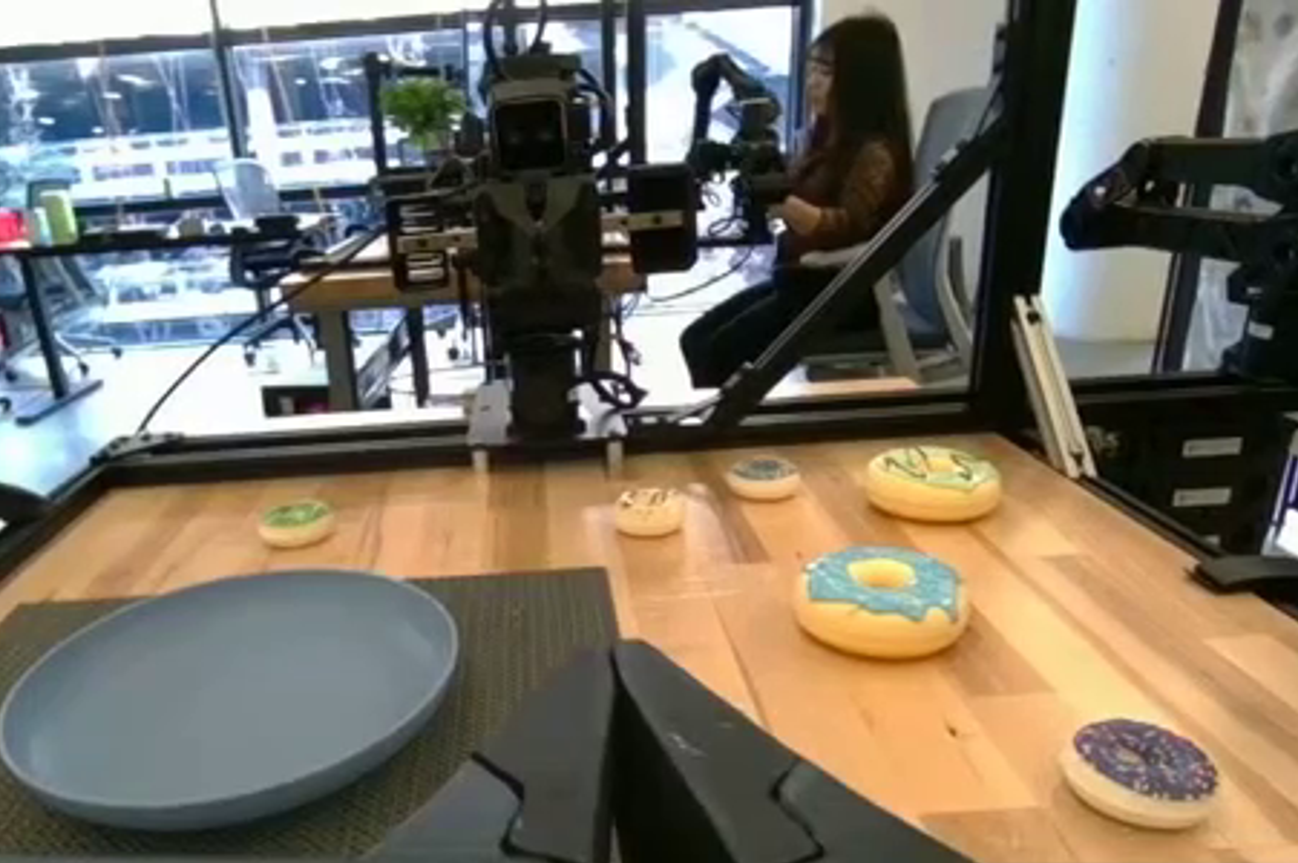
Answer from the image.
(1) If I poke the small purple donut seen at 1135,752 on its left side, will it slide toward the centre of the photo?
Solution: no
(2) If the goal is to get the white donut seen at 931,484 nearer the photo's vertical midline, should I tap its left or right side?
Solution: right
